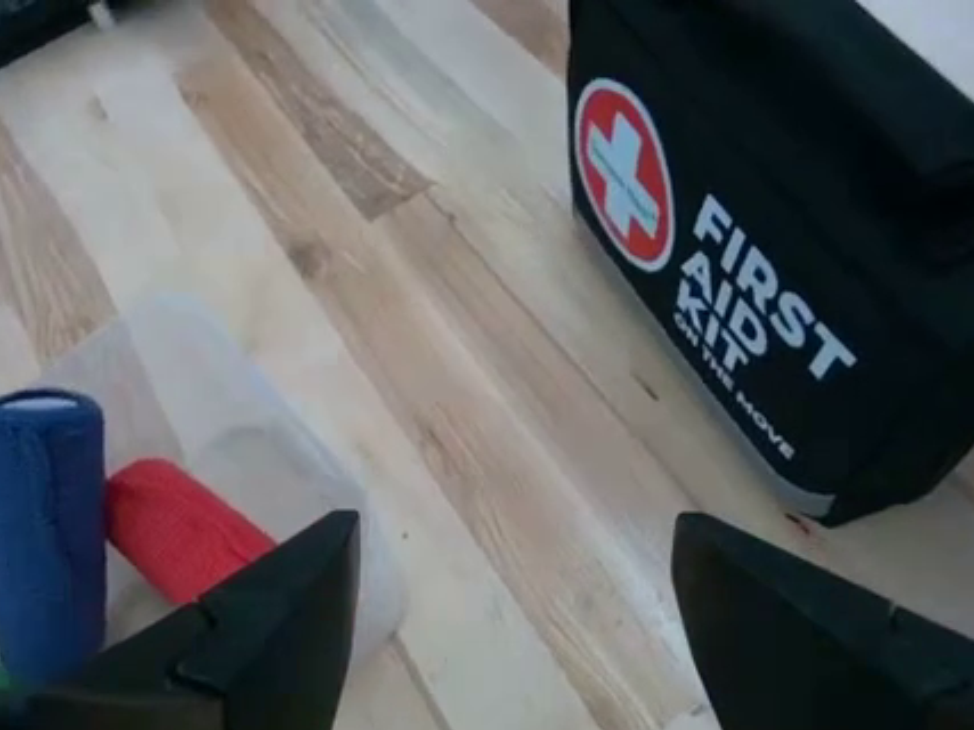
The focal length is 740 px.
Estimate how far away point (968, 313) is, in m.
0.16
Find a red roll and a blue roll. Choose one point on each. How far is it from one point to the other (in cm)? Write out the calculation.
Red roll: pixel (181, 534), depth ~ 26.4 cm
Blue roll: pixel (33, 430), depth ~ 23.4 cm
Difference in the image plane ~ 5.3 cm
Depth difference = 26.4 - 23.4 = 3.0 cm
Total distance = sqrt(difference in the image plane**2 + depth difference**2) = sqrt(5.3**2 + 3.0**2) = 6.1 cm
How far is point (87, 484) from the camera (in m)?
0.25
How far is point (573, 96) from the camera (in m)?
0.27
